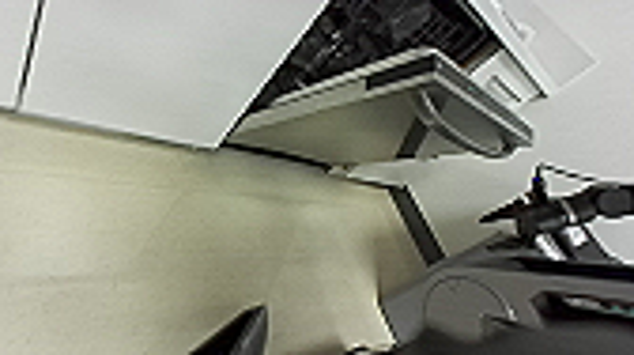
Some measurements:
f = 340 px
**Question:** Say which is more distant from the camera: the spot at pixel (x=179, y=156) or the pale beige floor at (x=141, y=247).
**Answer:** the spot at pixel (x=179, y=156)

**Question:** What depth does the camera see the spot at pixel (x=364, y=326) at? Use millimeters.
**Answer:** approx. 1188 millimeters

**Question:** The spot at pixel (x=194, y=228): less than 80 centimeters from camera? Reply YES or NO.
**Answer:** NO

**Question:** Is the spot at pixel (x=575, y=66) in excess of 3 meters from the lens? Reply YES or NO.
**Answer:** NO

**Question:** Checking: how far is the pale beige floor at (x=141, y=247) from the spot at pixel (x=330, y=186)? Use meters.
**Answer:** approx. 0.881 meters

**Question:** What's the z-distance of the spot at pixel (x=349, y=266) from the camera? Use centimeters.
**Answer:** approx. 132.2 centimeters

